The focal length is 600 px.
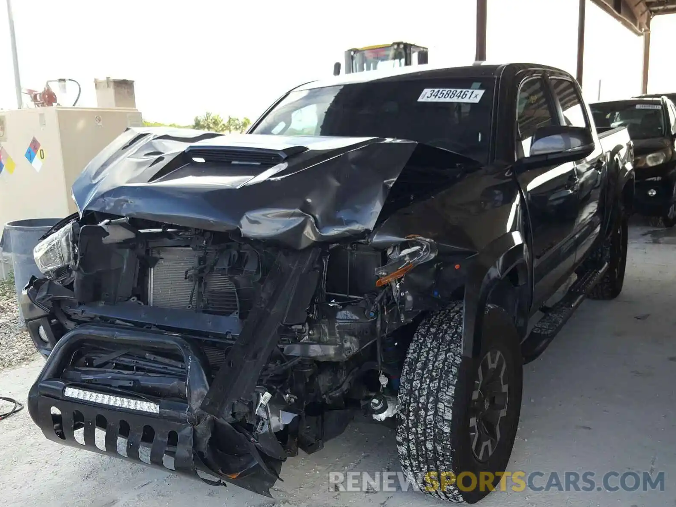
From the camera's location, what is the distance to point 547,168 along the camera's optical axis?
306cm

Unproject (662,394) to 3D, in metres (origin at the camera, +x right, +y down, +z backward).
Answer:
(1.79, 0.78, -3.33)

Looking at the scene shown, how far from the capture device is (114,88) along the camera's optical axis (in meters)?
6.73

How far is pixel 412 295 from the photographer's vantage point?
2.08m

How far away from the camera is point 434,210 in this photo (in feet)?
7.11

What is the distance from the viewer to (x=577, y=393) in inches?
133

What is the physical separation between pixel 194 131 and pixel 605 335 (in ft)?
10.4

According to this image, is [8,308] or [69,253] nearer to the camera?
[69,253]

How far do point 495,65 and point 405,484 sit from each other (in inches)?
83.0

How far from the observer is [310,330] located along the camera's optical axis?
2.00m

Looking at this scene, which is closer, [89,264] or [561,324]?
[89,264]

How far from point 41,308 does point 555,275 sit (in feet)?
8.57

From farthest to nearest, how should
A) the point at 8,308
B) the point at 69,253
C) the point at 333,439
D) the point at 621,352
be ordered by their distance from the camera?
the point at 8,308, the point at 621,352, the point at 333,439, the point at 69,253

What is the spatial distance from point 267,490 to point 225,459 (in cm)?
20

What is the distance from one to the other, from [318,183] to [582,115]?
2746 millimetres

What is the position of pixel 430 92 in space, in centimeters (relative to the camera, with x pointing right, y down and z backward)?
(48, -83, -309)

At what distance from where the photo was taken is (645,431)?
116 inches

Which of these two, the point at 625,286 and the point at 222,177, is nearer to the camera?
the point at 222,177

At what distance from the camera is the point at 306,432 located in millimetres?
2100

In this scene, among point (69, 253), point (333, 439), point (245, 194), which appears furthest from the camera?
point (333, 439)

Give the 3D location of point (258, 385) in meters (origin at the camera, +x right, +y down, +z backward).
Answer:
(-0.26, 0.42, -1.94)

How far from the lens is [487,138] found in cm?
285

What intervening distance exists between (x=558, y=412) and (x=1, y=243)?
14.4 ft
